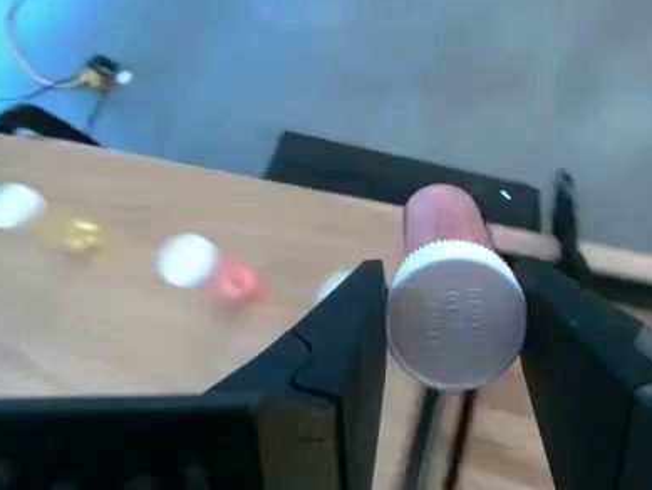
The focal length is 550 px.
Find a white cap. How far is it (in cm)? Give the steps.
Position in the image: (456, 302)
Endpoints: (455, 240), (455, 390)
Span in the image = 390 - 240 = 150 px
Real span: about 2.6 cm
Depth = focal length * real span / span in the image = 550 * 2.6 / 150 = 9.5 cm
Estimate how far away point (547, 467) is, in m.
0.386
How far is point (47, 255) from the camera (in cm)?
35.9
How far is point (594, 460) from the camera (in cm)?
7.0
